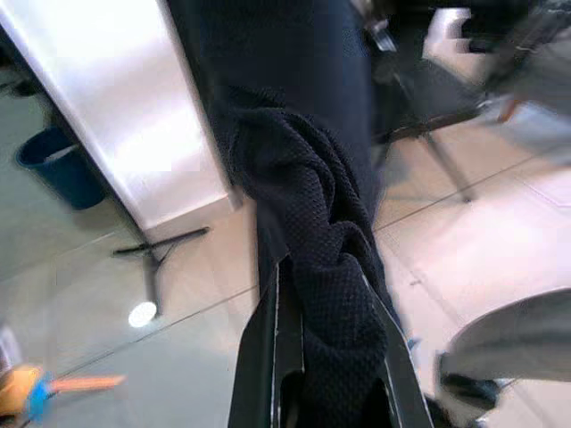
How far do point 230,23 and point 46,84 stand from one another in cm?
97.2

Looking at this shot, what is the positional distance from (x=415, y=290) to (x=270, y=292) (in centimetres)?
112.3

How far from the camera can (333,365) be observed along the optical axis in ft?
0.21

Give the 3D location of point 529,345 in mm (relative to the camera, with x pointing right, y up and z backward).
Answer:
(274, -150, -405)

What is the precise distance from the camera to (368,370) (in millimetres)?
63

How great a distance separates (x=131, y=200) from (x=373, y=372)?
1.17m

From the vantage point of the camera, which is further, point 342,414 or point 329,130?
point 329,130

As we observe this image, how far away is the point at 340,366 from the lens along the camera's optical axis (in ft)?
0.21

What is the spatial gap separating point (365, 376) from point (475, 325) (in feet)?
1.62

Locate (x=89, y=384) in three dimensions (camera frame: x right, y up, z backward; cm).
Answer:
(-49.5, -43.2, -90.4)

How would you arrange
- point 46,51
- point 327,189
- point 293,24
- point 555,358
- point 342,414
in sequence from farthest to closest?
point 46,51, point 555,358, point 293,24, point 327,189, point 342,414

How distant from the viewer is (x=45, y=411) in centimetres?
69.3

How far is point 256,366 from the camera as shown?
66mm

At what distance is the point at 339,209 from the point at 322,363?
41mm

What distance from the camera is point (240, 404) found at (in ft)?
0.20

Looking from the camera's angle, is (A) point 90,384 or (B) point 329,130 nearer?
(B) point 329,130

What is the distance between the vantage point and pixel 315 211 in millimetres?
79

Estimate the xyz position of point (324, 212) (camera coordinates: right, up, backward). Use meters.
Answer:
(0.008, 0.000, -0.079)

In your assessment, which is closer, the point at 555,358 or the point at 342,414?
the point at 342,414

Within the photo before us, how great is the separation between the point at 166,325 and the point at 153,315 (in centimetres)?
5.7

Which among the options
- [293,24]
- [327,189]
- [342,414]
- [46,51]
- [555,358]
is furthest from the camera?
[46,51]

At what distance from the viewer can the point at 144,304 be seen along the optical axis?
109.8 cm

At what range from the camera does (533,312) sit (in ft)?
1.33
